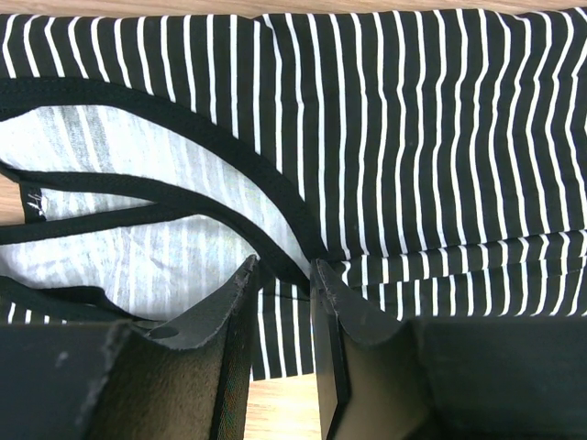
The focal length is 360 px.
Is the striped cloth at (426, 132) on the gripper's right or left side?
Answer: right
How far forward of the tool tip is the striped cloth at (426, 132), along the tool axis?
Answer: 6.3 cm
